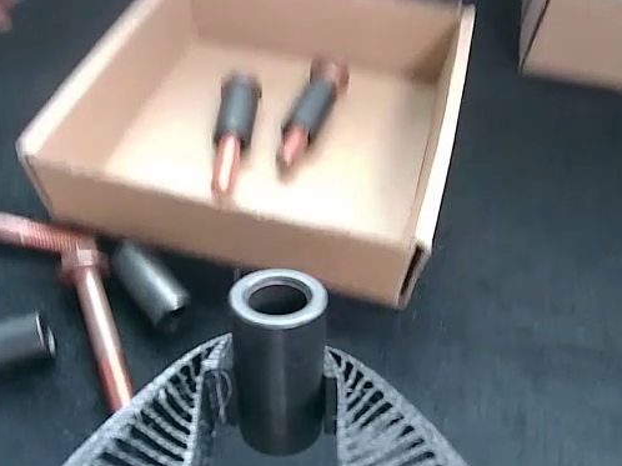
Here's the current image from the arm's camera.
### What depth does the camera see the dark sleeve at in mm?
106 mm

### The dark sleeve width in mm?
19 mm

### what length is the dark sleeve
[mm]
41 mm

